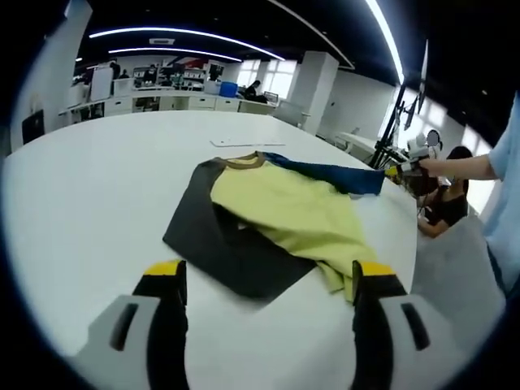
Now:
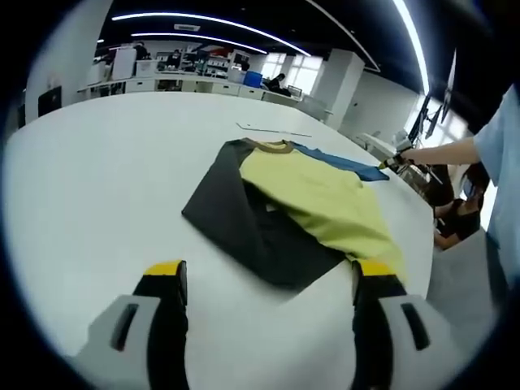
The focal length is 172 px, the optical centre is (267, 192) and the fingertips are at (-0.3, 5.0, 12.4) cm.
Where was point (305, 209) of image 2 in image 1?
[273, 224]
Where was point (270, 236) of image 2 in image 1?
[240, 251]
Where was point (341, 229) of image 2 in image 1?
[312, 239]
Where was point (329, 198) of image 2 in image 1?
[300, 209]
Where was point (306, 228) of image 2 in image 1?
[276, 241]
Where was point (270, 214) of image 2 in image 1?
[241, 232]
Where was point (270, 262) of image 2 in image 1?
[240, 275]
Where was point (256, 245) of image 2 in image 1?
[226, 261]
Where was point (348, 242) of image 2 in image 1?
[318, 250]
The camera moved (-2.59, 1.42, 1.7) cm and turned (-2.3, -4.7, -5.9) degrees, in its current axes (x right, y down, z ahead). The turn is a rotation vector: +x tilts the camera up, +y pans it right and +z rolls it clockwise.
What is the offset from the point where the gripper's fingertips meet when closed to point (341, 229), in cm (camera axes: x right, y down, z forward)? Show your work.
In image 1: (312, 239)
Lens distortion: too large to triangulate
Depth ≈ 20.2 cm
Right of the camera ≈ 9.5 cm
Down from the camera ≈ 4.8 cm
From the fingertips = (right, down, depth) - fingertips = (9.5, 4.8, 20.2) - (-0.3, 5.0, 12.4) = (9.8, -0.2, 7.8) cm
Between the fingers? no
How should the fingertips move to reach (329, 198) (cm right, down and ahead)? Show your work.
In image 1: (300, 209)
Lens distortion: too large to triangulate
Depth ≈ 27.3 cm
Right of the camera ≈ 10.3 cm
Down from the camera ≈ 1.1 cm
From the fingertips = (right, down, depth) - fingertips = (10.3, 1.1, 27.3) - (-0.3, 5.0, 12.4) = (10.6, -3.9, 14.9) cm
Between the fingers? no
